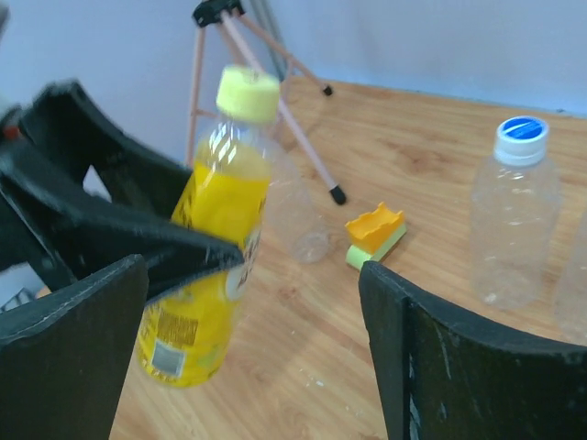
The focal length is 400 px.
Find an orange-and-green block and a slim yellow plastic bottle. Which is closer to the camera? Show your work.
Orange-and-green block: at (378, 228), depth ≈ 45.6 cm
Slim yellow plastic bottle: at (186, 329), depth ≈ 24.0 cm
Comparison: 24.0 < 45.6
Closer: slim yellow plastic bottle
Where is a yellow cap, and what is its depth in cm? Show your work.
Pixel: (248, 91)
Endpoints: (219, 88), (277, 102)
Apparent size = sqrt((277 - 219)^2 + (102 - 88)^2) = 60 px
Real size ≈ 2.9 cm
Distance from the camera = focal length * real size / apparent size = 400 * 2.9 / 60 = 19.3 cm
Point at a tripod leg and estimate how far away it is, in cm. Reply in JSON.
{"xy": [243, 18], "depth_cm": 56.1}
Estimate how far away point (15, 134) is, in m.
0.18
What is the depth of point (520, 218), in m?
0.29
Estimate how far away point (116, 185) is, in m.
0.25
